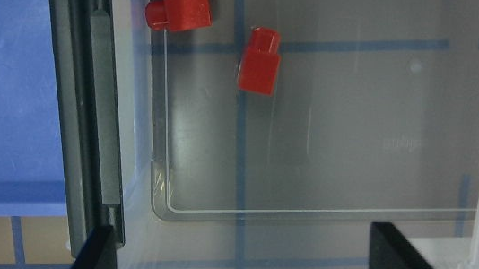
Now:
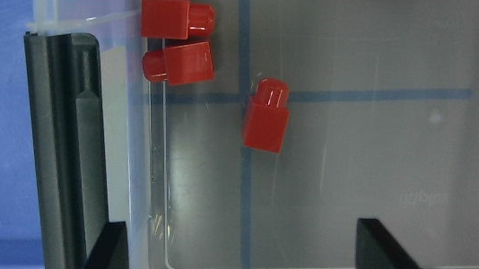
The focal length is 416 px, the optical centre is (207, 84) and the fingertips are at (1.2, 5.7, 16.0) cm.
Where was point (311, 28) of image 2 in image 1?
out of view
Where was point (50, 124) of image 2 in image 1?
[68, 35]
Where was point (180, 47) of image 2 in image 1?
out of view
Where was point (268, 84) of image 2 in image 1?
[261, 31]
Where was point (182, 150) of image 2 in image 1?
[182, 96]
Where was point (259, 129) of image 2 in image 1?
[253, 73]
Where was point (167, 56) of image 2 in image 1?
[168, 4]
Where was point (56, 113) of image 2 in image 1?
[74, 26]
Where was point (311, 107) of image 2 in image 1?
[300, 56]
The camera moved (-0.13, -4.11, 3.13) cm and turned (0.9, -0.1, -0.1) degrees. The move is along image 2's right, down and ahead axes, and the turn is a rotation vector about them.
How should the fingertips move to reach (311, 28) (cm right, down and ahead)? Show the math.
Match in image 1: out of view, so can't triangulate
Depth by eye ≈ 36.2 cm
Right of the camera = (x − centre x) × depth / focal length = (311 − 207) × 36.2 / 416 = 9.1 cm
Down from the camera = (y − centre y) × depth / focal length = (28 − 84) × 36.2 / 416 = -4.9 cm
Offset = (right, down, depth) − fingertips = (9.1, -4.9, 36.2) − (1.2, 5.7, 16.0) = (7.9, -10.6, 20.2) cm
Is that point where the fingertips would close? no
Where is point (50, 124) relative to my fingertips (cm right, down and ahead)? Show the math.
Match in image 1: (68, 35)
Lens distortion: small
Corrected for the turn = (68, 35) rotated by (-0.9, 0.1, 0.1) degrees = (69, 41)
Parallax in y = 41 − 124 = -83 px
Pixels from centre = 41 − 84 = -43 px
Depth = (focal length × move down − pixels from centre × move ahead) / parallax = (416 × (-4.11) − (-43) × 3.13) / (-83) = (-1709.76 − (-134.59)) / (-83) = -1575.17 / (-83) = 19.0 cm
Right of the camera = (x − centre x) × depth / focal length = (50 − 207) × 19.0 / 416 = -7.2 cm
Down from the camera = (y − centre y) × depth / focal length = (124 − 84) × 19.0 / 416 = 1.8 cm
Offset = (right, down, depth) − fingertips = (-7.2, 1.8, 19.0) − (1.2, 5.7, 16.0) = (-8.4, -3.9, 3.0) cm
Is that point where the fingertips would close? no
